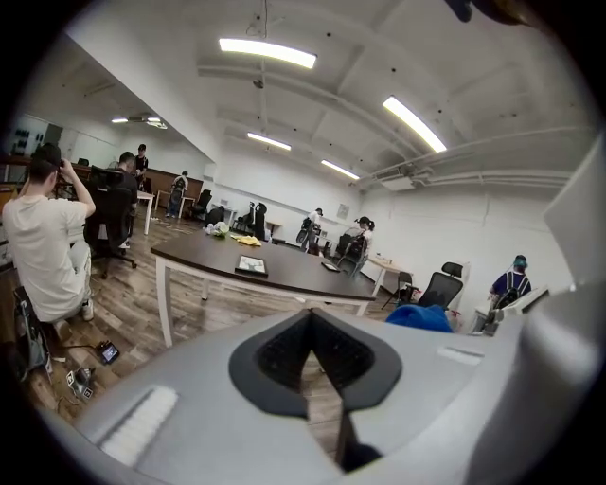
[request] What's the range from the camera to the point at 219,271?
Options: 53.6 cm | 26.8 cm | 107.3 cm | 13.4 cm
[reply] 53.6 cm
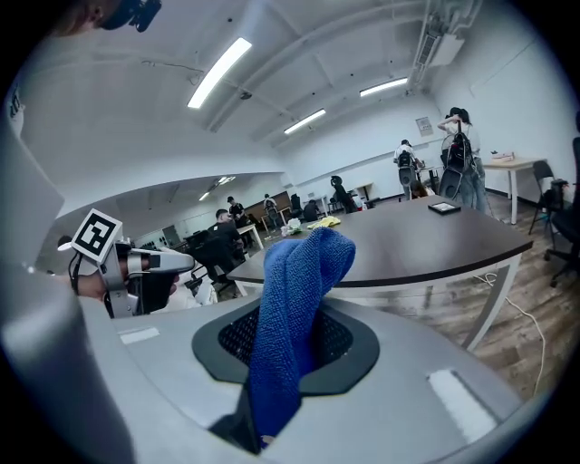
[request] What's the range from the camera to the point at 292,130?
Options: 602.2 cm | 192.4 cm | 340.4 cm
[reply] 340.4 cm
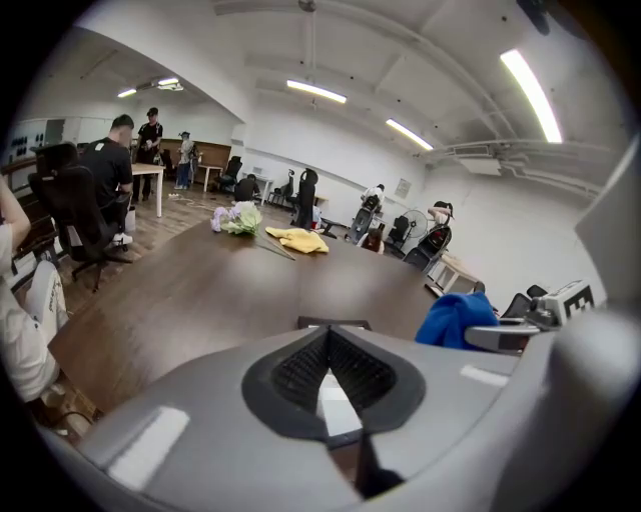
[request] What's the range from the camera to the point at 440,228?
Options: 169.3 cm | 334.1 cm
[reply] 169.3 cm
